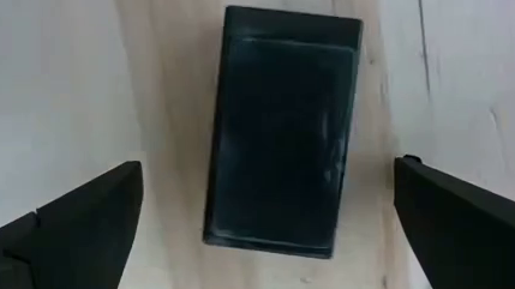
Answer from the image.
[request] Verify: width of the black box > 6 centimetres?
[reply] no
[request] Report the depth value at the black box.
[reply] 9.6 centimetres
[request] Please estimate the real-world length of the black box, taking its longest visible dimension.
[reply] 6.0 centimetres
